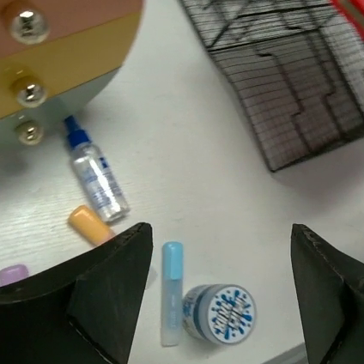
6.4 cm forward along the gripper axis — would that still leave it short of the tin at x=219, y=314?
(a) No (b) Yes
a
